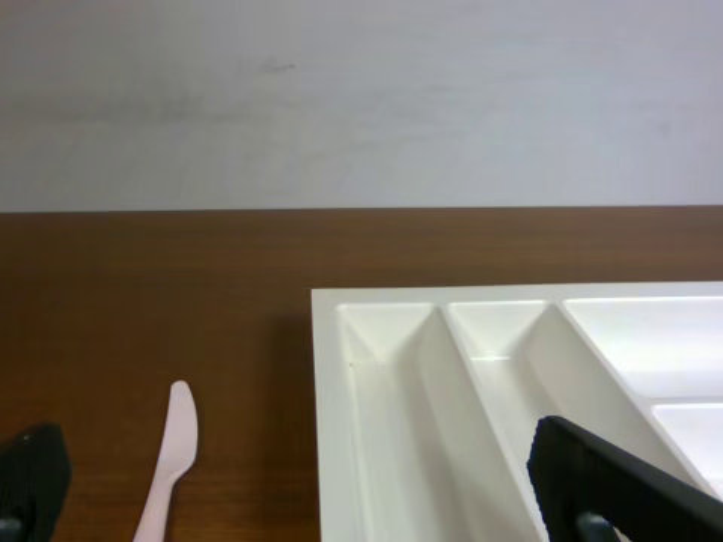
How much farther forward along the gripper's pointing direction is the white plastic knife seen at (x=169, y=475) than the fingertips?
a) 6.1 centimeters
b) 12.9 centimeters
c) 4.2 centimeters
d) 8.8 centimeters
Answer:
b)
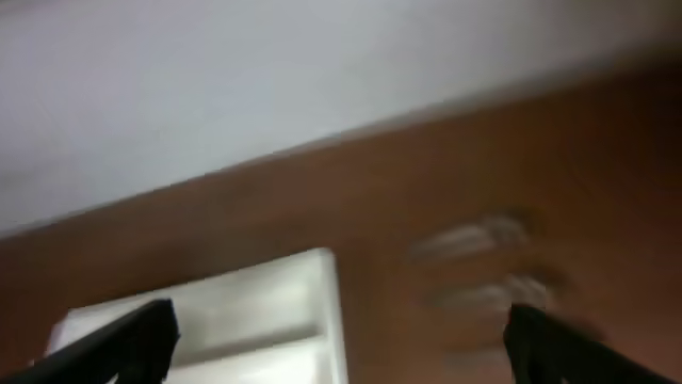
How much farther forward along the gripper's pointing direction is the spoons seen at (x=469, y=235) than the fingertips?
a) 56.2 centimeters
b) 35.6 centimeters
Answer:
b)
